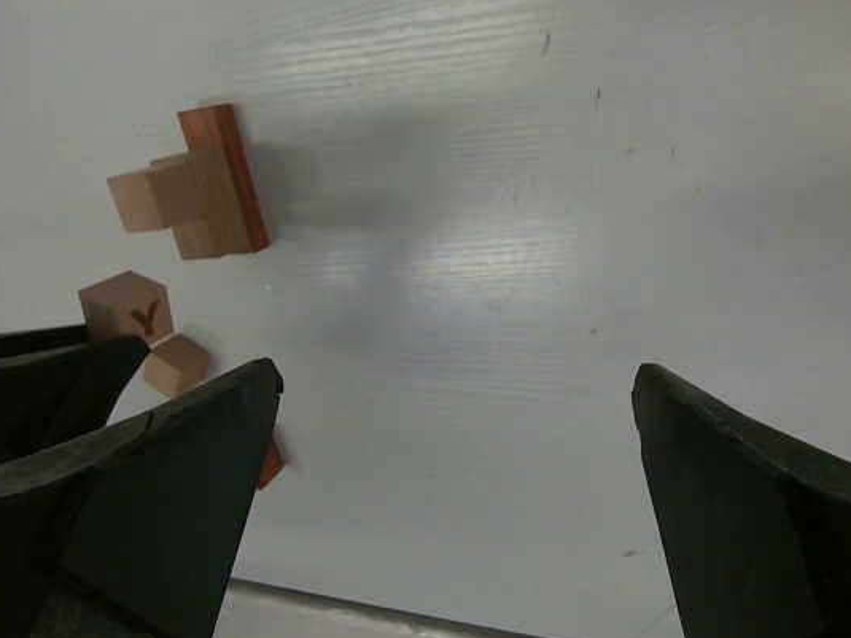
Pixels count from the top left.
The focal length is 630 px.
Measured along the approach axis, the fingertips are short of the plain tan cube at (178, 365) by 16.1 centimetres.
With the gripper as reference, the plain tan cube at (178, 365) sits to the left.
